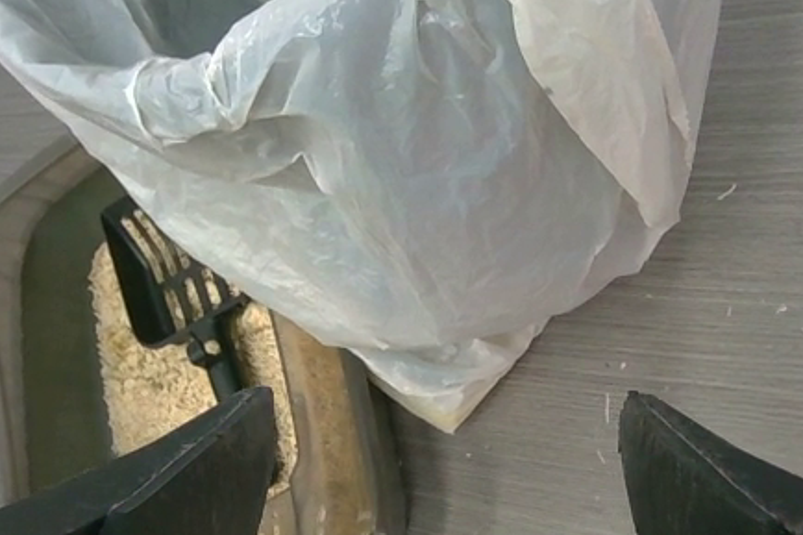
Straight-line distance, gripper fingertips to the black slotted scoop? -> 15.8 in
